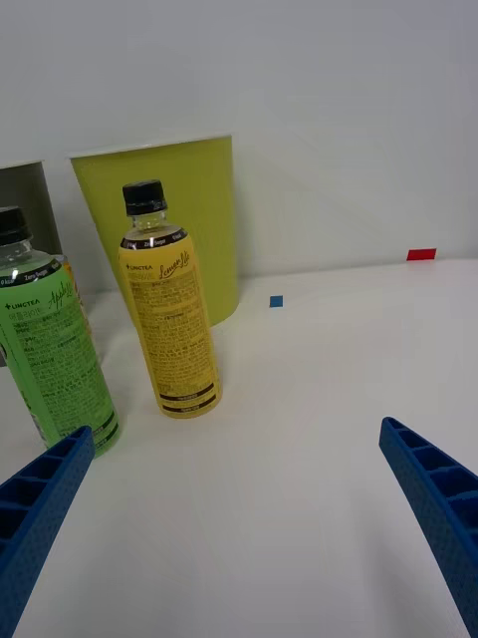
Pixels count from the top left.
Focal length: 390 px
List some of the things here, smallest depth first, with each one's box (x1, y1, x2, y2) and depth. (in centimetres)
green bottle: [0, 206, 120, 456], 27.7 cm
yellow bottle: [119, 180, 221, 418], 29.2 cm
yellow-green bin: [70, 136, 238, 325], 42.6 cm

